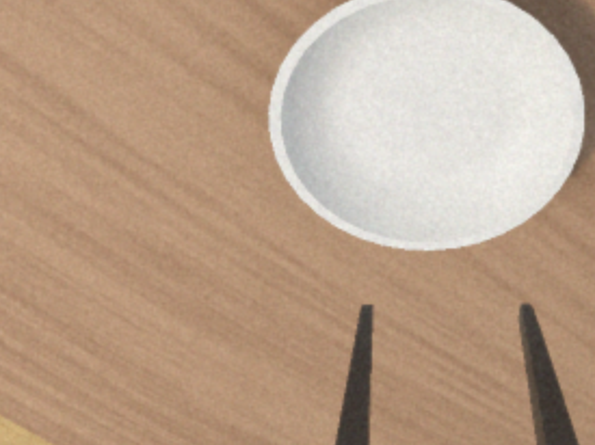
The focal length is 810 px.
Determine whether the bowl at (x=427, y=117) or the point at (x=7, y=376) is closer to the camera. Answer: the bowl at (x=427, y=117)
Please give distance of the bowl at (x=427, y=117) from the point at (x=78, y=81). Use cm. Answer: 9.8 centimeters
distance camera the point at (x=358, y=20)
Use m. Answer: 0.189 meters
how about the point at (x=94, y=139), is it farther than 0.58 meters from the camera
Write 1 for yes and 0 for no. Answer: 0
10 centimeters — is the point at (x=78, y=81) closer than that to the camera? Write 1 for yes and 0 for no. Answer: 0
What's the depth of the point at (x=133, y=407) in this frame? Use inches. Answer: 12.5 inches
